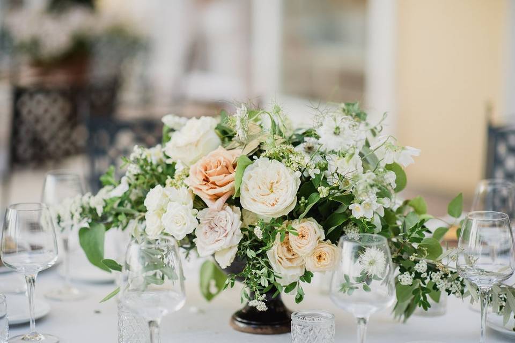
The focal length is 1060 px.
**Question:** Now find how far the white garden rose at (269,188) is from the peach garden rose at (214,177). Give it in feet.
**Answer:** 0.3

**Question:** how wide would u say the peach garden rose at (214,177) is
Give it in feet.
**Answer:** 0.3

**Question:** width of the white garden rose at (269,188)? Give it in feet.
**Answer:** 0.3

**Question:** Let me know the length of the wine glass at (67,232). Give it in feet.
**Answer:** 0.7

